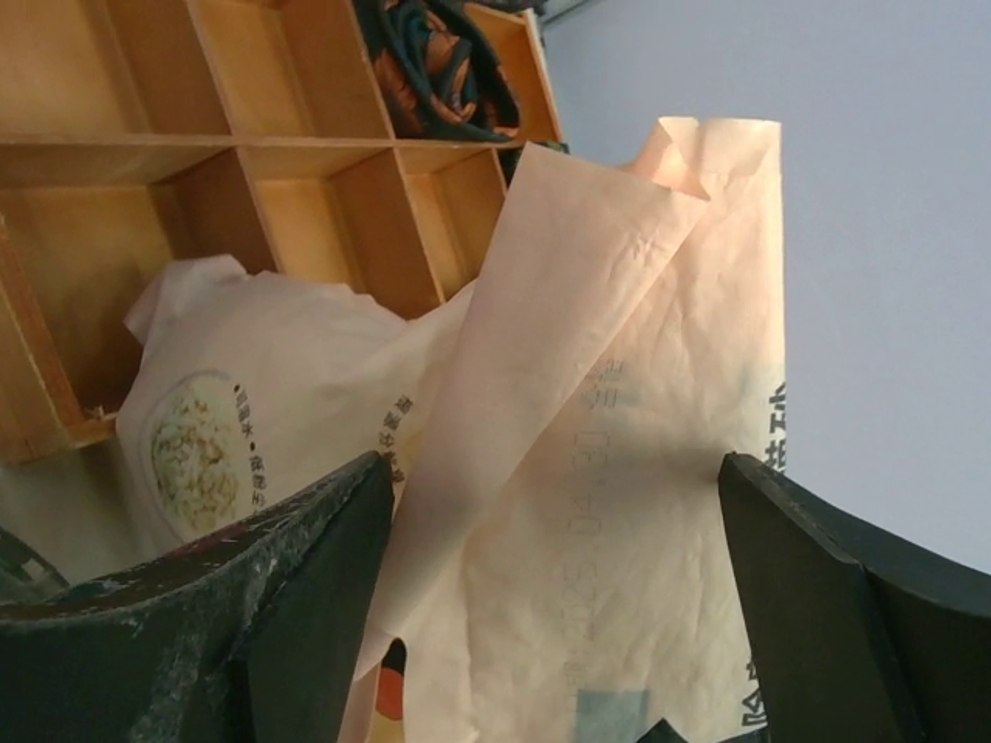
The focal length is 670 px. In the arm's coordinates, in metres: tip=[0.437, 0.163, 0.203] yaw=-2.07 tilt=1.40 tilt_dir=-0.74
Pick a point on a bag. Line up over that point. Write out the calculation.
Bag: pixel (555, 588)
Where the gripper would land: (558, 468)
Offset right in the image ≈ 0.009 m
Offset up in the image ≈ -0.025 m
Image right, in the arm's axes = (cos(yaw), sin(yaw)) = (cos(-2.07), sin(-2.07)) = (-0.479, -0.878)
Image up, in the arm's axes = (-sin(yaw), cos(yaw)) = (0.878, -0.479)
Move = offset right × image right + offset up × image up = 0.009 × (-0.479, -0.878) + (-0.025) × (0.878, -0.479) = (-0.026, 0.004) m
Target = tip + move = (0.437, 0.163) + (-0.026, 0.004) = (0.411, 0.167) m
Length of the move = √((-0.026)² + 0.004²) = 0.026 m
Lined up already (within 0.02 m)? 0.026 ≥ 0.02, so no
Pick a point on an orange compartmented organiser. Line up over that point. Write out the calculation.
Orange compartmented organiser: pixel (231, 123)
Where the gripper would land: (558, 468)
Offset right in the image ≈ -0.035 m
Offset up in the image ≈ 0.143 m
Image right, in the arm's axes = (cos(yaw), sin(yaw)) = (cos(-2.07), sin(-2.07)) = (-0.479, -0.878)
Image up, in the arm's axes = (-sin(yaw), cos(yaw)) = (0.878, -0.479)
Move = offset right × image right + offset up × image up = -0.035 × (-0.479, -0.878) + 0.143 × (0.878, -0.479) = (0.142, -0.038) m
Target = tip + move = (0.437, 0.163) + (0.142, -0.038) = (0.579, 0.125) m
Length of the move = √(0.142² + (-0.038)²) = 0.147 m
Lined up already (within 0.02 m)? 0.147 ≥ 0.02, so no
